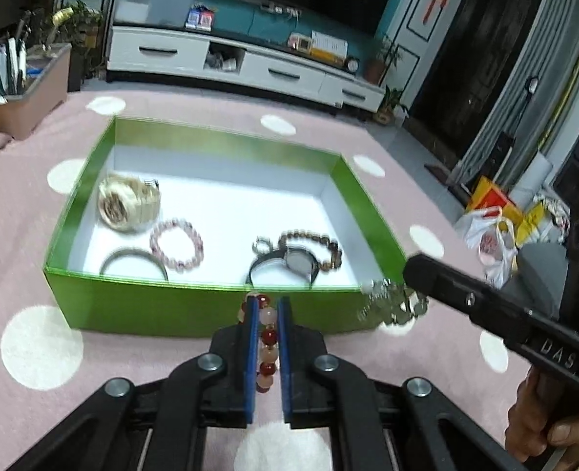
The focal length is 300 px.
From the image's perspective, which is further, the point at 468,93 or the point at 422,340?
the point at 468,93

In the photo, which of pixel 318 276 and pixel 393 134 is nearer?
pixel 318 276

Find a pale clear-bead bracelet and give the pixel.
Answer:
(393, 306)

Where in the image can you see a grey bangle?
(134,260)

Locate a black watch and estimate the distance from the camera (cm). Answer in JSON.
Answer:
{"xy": [283, 265], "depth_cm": 29.5}

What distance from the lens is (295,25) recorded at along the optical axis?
71.09 inches

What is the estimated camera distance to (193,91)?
164.7 centimetres

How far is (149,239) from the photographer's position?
25.6 centimetres

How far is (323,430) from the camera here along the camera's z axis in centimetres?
19.2

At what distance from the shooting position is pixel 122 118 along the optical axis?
26.0cm

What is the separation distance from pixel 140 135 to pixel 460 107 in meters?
3.047

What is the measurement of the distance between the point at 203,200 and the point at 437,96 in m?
3.107

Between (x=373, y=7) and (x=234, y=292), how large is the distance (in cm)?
252.4

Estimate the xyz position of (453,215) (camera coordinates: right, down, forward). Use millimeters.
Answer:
(1042, -118, 1700)

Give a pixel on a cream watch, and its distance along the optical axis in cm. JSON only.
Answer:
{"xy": [127, 202], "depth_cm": 22.9}

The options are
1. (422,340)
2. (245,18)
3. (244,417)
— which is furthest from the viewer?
(245,18)

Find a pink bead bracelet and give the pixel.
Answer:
(176, 244)

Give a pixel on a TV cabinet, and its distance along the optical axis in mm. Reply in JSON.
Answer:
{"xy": [246, 65], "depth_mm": 1668}

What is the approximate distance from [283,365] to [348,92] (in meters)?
2.310

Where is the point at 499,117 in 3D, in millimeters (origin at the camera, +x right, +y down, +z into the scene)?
(1637, -878, 1756)

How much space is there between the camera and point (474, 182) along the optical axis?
6.555 feet

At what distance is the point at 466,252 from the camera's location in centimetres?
47.6

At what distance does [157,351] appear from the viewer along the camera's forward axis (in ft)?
0.628
